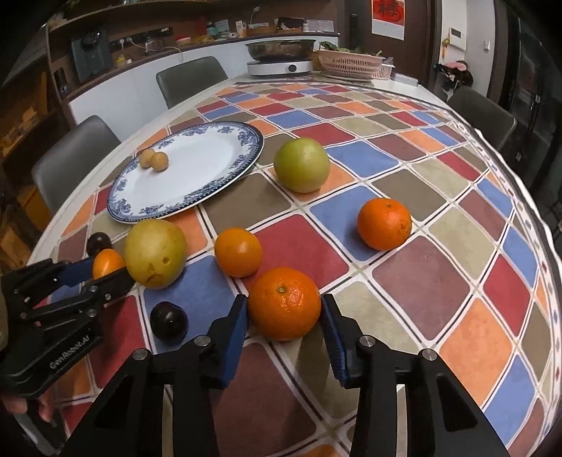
1. If someone accidentally deleted half the image and the dark fruit at pixel column 168, row 319 vanished, which half went, right or left?
left
2. Packing a shelf left to right in the order shown in the photo, does the small orange fruit at pixel column 283, row 298 go in before or after the dark fruit at pixel column 168, row 319?
after
3. Imagine a barrier running down the left edge of the frame. Which would be nearer to it sideways, the yellow-green fruit at pixel column 155, row 254 or the small orange fruit at pixel column 283, row 298?
the yellow-green fruit
4. If the left arm grips the dark fruit at pixel column 168, row 319 across its width and the right arm grips the yellow-green fruit at pixel column 155, row 254 the same way, which arm's gripper is open narrower, right arm or left arm?
left arm
